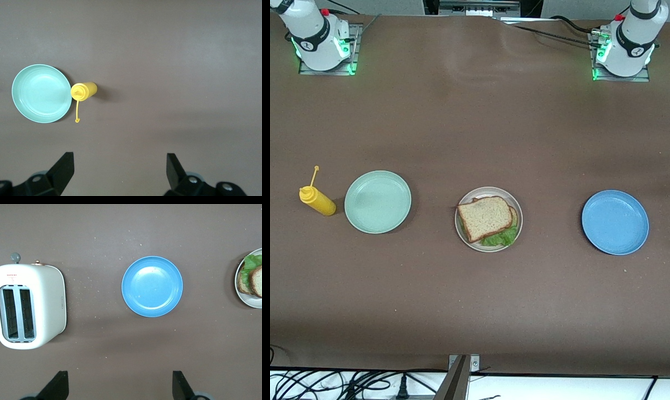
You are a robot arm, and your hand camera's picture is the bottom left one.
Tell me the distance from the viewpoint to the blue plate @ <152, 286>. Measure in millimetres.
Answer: It's roughly 592 millimetres from the lens.
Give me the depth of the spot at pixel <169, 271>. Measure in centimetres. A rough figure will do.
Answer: Close to 58 centimetres.
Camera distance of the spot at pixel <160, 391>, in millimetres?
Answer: 655 millimetres, roughly.
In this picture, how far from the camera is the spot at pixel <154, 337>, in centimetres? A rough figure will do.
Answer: Somewhere near 63 centimetres.
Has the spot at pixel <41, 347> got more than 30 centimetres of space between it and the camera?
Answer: yes
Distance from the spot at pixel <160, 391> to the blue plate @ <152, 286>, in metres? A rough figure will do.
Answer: My estimate is 0.40 metres.
